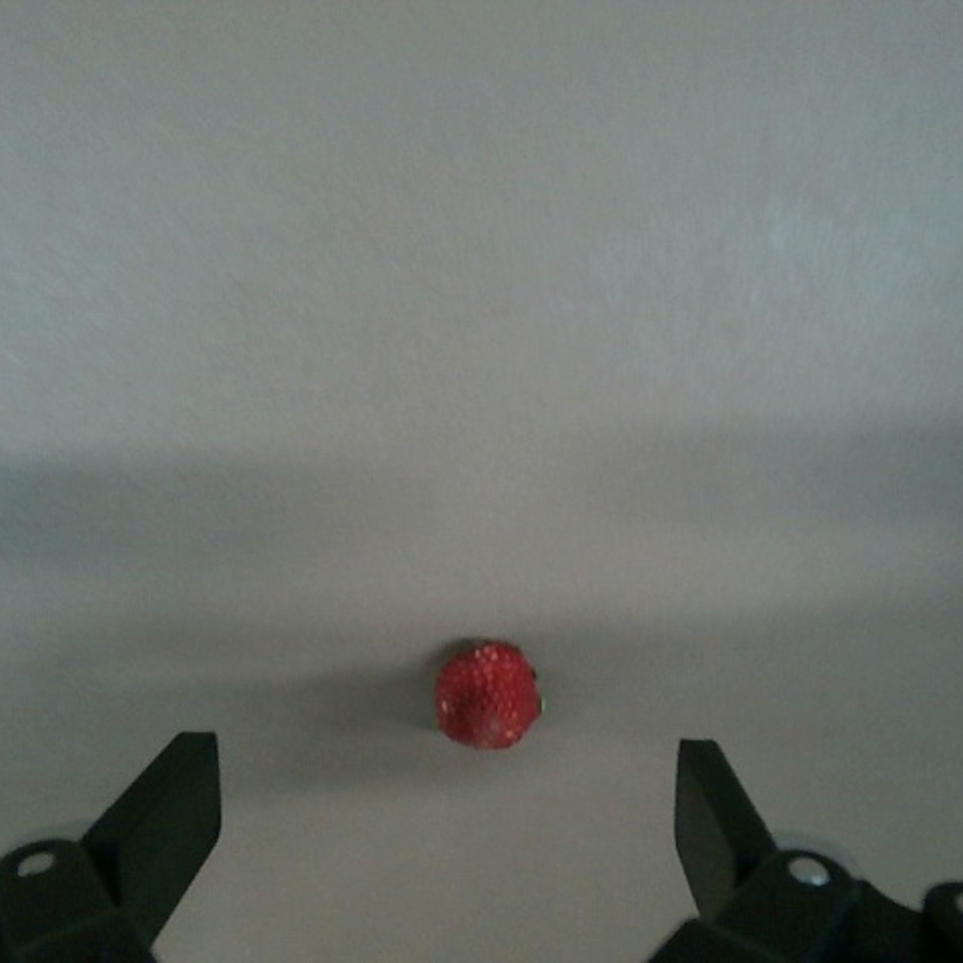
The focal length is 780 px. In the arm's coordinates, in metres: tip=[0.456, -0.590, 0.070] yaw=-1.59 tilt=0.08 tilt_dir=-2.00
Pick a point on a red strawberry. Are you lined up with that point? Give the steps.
Red strawberry: at (484, 693)
Going straight down, the gripper lands at: (447, 693)
Offset right in the image ≈ 0.010 m
Offset up in the image ≈ 0.001 m
Image right, in the arm's axes = (cos(yaw), sin(yaw)) = (cos(-1.59), sin(-1.59)) = (-0.019, -1.000)
Image up, in the arm's axes = (-sin(yaw), cos(yaw)) = (1.000, -0.019)
Move = offset right * image right + offset up * image up = 0.010 * (-0.019, -1.000) + 0.001 * (1.000, -0.019) = (0.001, -0.010) m
Goal = tip + move = (0.456, -0.590) + (0.001, -0.010) = (0.457, -0.600) m
Length of the move = sqrt(0.001^2 + (-0.010)^2) = 0.010 m
Lined up (within 0.02 m)? 0.010 < 0.02, so yes
